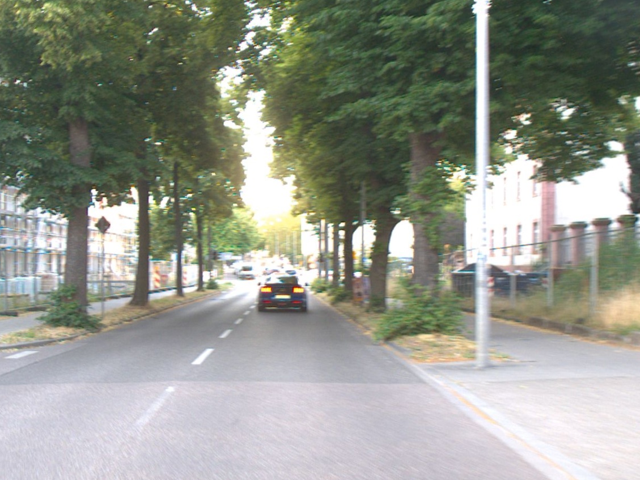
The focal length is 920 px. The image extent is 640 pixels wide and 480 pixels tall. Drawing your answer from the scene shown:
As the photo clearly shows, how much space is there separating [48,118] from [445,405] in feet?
55.4

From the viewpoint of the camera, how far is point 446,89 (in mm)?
17489

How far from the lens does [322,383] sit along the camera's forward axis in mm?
11786

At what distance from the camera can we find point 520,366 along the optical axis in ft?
45.5

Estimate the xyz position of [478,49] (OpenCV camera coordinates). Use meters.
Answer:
(2.90, -3.34, 17.17)

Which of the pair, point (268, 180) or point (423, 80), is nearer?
point (423, 80)

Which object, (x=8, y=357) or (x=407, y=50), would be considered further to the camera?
(x=407, y=50)

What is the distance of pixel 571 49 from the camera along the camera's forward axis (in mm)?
18232

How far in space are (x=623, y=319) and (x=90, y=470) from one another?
44.5 ft

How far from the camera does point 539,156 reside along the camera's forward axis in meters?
30.7

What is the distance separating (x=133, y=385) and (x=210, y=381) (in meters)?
1.04

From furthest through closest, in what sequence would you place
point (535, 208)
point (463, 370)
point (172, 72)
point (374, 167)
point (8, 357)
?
1. point (535, 208)
2. point (172, 72)
3. point (374, 167)
4. point (8, 357)
5. point (463, 370)

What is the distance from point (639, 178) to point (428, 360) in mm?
28098

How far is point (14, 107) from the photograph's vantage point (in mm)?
23689

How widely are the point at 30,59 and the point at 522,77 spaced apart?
12.5 metres

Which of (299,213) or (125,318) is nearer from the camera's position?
(125,318)

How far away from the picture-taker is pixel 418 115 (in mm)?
17951

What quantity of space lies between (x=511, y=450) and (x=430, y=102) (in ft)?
37.1

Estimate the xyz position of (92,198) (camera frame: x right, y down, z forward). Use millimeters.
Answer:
(-5795, -1022, 23034)

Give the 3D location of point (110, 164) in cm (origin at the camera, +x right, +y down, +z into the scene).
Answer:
(-558, -192, 2414)

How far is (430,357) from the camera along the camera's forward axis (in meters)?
15.0

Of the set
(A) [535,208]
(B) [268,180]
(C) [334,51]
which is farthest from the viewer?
(B) [268,180]

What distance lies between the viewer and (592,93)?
20466mm
